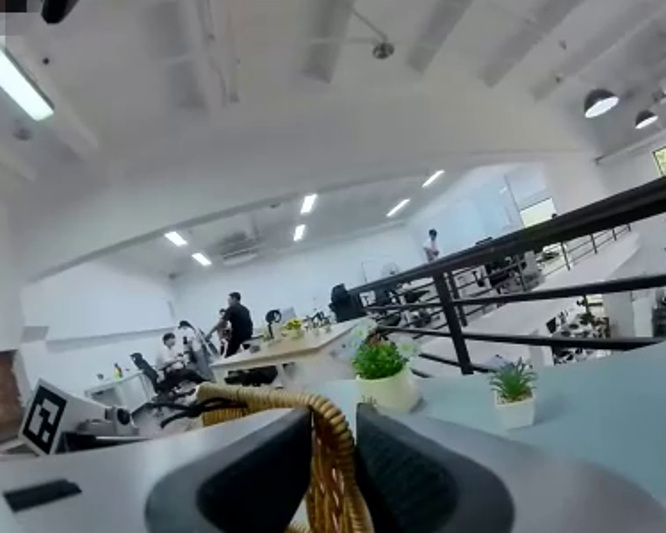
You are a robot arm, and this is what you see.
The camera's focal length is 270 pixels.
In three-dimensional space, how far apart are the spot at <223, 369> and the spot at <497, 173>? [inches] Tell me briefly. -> Between the spot at <223, 369> and the spot at <497, 173>, the distance is 218.6 in.
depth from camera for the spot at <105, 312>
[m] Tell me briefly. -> The z-distance from the camera to the spot at <105, 312> is 3.449 m.
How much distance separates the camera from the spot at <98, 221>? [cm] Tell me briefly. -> Measured from the camera, the spot at <98, 221> is 224.1 cm away.
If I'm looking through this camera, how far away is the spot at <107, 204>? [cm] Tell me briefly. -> The spot at <107, 204> lies at roughly 228.6 cm from the camera.
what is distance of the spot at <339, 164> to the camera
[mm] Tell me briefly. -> The depth of the spot at <339, 164> is 2894 mm.
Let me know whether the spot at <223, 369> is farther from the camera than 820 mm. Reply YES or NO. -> YES
